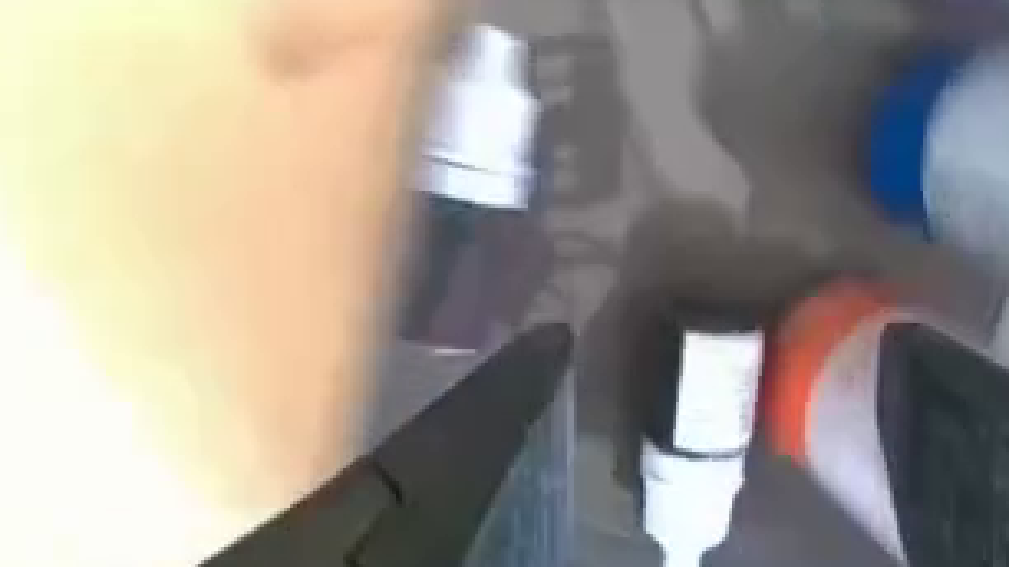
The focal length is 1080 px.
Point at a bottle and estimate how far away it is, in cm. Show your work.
Location: (697, 433)
Endpoints: (643, 436), (747, 452)
Size in pixels = sqrt((747 - 643)**2 + (452 - 436)**2) = 105 px
True size ~ 1.8 cm
Distance = focal length * true size / size in pixels = 1080 * 1.8 / 105 = 18.5 cm
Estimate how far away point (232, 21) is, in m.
0.161
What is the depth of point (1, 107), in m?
0.155
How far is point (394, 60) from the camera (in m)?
0.170
